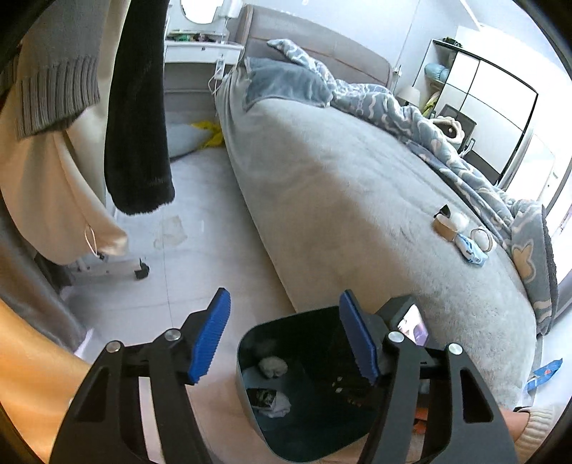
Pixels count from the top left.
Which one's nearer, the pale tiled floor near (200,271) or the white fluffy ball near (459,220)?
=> It's the white fluffy ball.
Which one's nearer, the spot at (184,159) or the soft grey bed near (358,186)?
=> It's the soft grey bed near (358,186).
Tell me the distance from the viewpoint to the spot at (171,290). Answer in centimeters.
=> Roughly 57 centimeters.
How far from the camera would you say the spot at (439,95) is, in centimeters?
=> About 173 centimeters.
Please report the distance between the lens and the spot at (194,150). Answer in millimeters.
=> Roughly 1139 millimeters.
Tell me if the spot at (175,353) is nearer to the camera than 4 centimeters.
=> No
